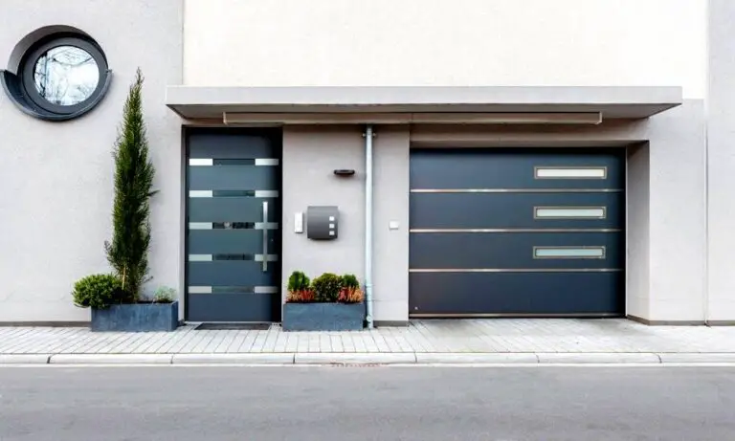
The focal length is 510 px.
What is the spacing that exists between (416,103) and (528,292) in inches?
164

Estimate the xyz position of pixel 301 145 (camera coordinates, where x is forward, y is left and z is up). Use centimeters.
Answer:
(859, 110, 125)

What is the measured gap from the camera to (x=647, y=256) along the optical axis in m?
8.80

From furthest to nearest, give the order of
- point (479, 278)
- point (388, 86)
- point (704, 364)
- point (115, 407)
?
1. point (479, 278)
2. point (388, 86)
3. point (704, 364)
4. point (115, 407)

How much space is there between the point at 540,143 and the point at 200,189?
6.00 m

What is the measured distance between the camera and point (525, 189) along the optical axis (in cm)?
946

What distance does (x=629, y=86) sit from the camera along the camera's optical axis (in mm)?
7930

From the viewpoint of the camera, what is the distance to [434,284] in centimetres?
938

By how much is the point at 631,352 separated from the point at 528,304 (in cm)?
265

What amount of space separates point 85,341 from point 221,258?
8.10ft

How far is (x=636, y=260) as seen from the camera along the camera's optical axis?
9109 mm

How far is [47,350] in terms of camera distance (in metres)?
6.84

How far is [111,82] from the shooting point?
8.59m

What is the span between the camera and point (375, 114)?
8250mm

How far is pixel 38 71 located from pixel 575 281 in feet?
33.6

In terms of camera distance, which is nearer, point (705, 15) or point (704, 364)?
point (704, 364)

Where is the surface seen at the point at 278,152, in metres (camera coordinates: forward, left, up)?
(9.05, 1.56, 1.20)

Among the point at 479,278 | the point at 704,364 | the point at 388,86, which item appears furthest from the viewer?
the point at 479,278

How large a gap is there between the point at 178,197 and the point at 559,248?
269 inches

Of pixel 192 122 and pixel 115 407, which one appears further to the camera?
pixel 192 122

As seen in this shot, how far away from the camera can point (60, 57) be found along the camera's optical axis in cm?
889

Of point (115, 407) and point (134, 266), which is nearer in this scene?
point (115, 407)

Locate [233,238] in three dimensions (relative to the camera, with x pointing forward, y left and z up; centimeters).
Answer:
(902, 234, -32)
